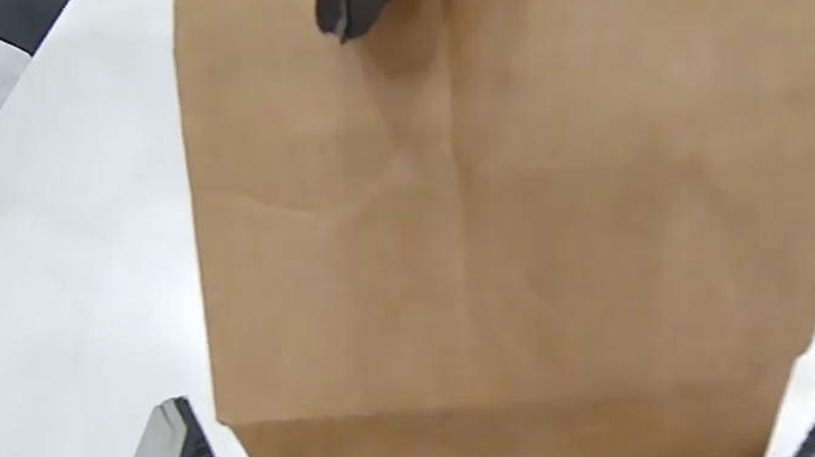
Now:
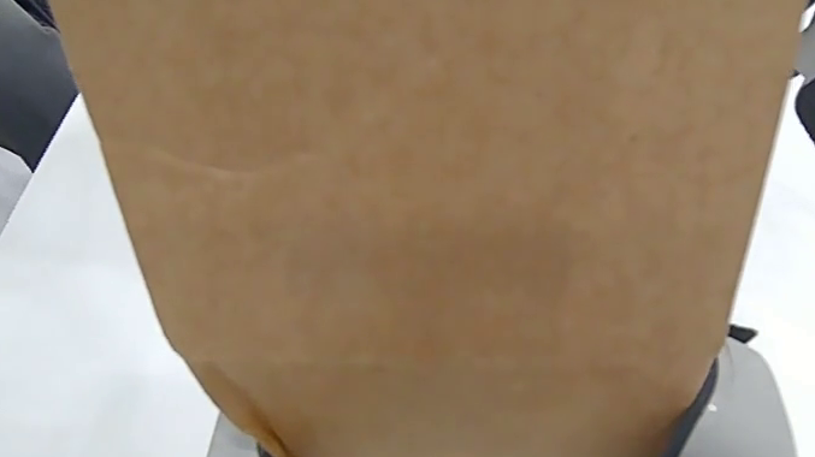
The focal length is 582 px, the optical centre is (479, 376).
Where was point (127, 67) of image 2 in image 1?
moved
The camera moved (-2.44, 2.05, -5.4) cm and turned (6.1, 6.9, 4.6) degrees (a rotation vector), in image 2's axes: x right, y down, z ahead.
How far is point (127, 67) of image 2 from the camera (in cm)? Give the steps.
In image 1: it moved, so can't triangulate
Estimated depth ≈ 6.2 cm
